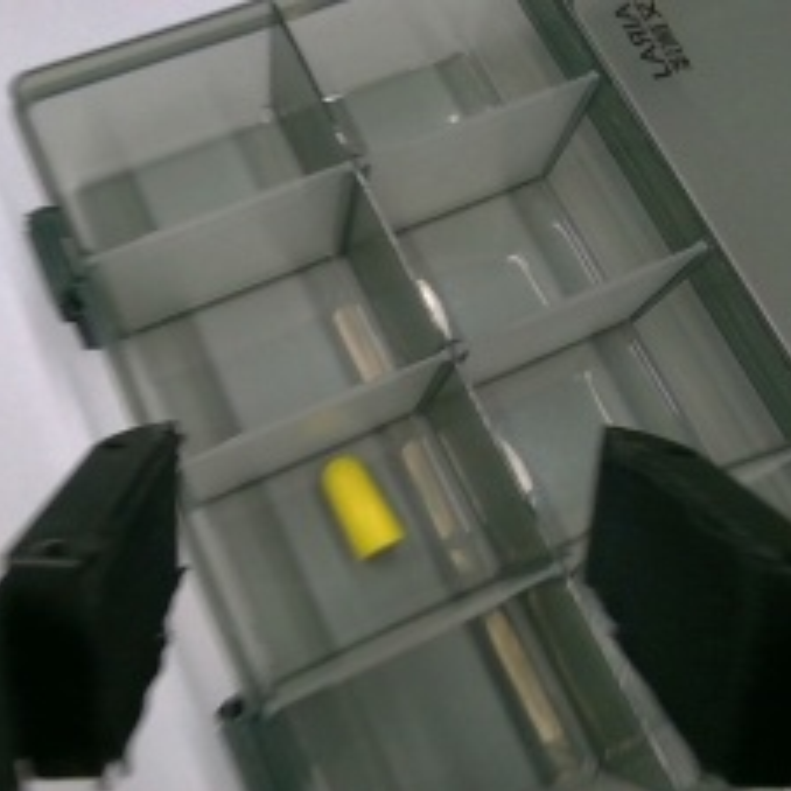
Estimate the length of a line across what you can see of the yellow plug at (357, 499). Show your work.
Actual size ~ 2.4 cm
Endpoints: (335, 456), (382, 549)
Size in pixels = sqrt((382 - 335)**2 + (549 - 456)**2) = 104 px
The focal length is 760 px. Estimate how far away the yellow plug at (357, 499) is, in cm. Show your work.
Distance = focal length * actual size / size in pixels = 760 * 2.4 / 104 = 17.5 cm
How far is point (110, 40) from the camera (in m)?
0.224
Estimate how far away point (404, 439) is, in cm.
19.3
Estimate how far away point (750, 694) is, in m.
0.071
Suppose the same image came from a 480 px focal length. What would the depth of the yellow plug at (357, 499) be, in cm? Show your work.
Distance = focal length * actual size / size in pixels = 480 * 2.4 / 104 = 11.1 cm
